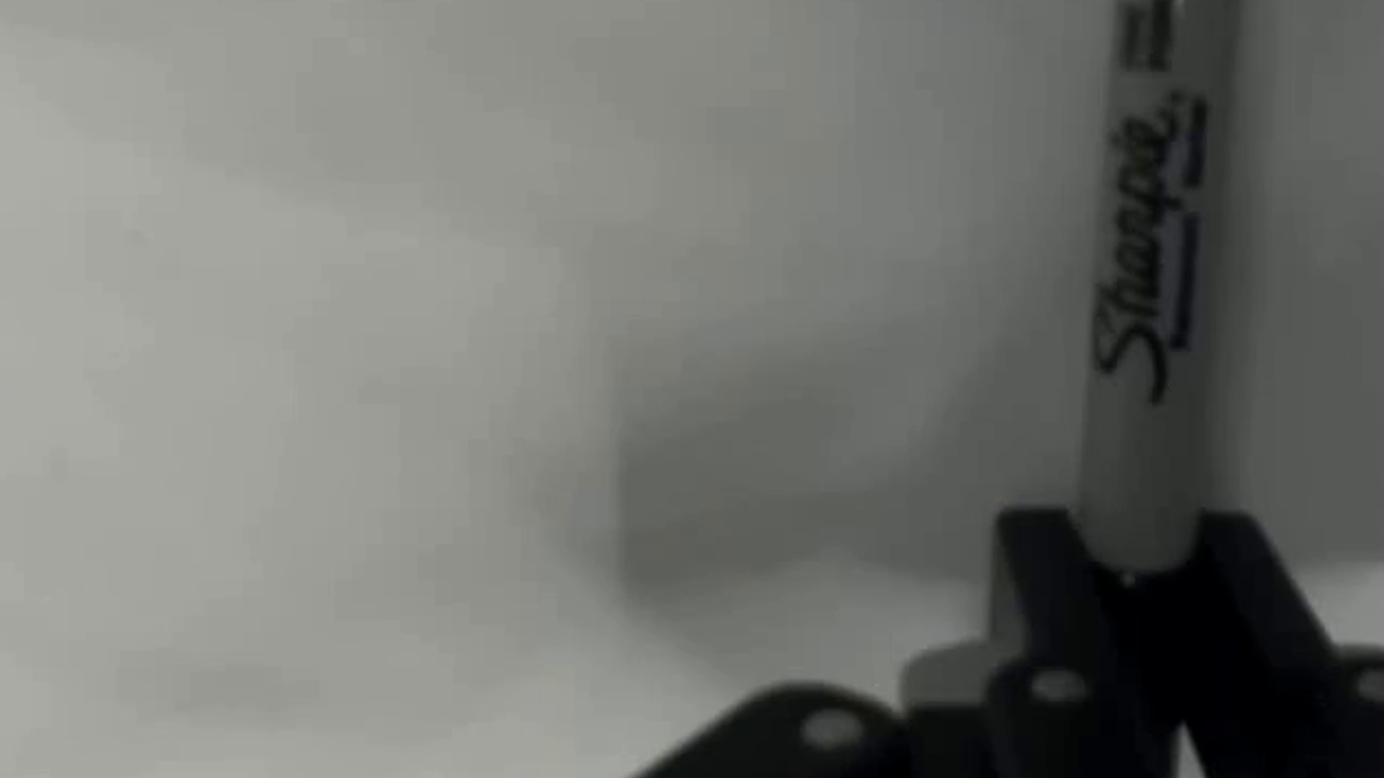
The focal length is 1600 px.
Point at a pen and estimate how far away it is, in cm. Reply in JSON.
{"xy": [1155, 293], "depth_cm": 15.3}
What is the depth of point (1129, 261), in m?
0.15
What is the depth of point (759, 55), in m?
0.16
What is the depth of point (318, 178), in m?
0.16
